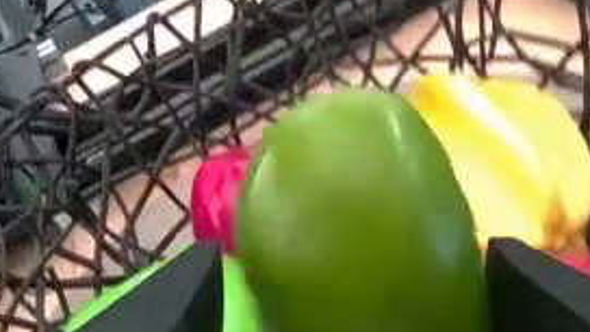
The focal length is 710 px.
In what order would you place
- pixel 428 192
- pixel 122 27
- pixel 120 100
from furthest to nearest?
pixel 122 27, pixel 120 100, pixel 428 192

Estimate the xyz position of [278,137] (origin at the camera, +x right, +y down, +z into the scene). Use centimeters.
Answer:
(-0.2, -0.4, 10.6)

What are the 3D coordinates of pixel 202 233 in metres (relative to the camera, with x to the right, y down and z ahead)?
(-0.036, 0.026, 0.273)

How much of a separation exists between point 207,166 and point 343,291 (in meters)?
0.191

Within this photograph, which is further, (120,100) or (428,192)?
(120,100)

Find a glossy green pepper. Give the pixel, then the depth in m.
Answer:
(361, 263), 0.098 m

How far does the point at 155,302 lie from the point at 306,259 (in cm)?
2.6

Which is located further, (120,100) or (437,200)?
(120,100)

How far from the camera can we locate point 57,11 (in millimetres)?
1855

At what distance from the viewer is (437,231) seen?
0.321 feet

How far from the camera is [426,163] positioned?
0.100m

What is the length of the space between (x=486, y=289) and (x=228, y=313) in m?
0.133

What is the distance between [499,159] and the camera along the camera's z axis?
15.9cm

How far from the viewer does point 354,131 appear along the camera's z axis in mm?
101

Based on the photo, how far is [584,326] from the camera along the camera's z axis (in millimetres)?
77

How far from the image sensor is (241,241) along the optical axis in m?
0.109

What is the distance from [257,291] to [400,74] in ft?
0.931

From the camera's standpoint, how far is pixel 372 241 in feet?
0.318
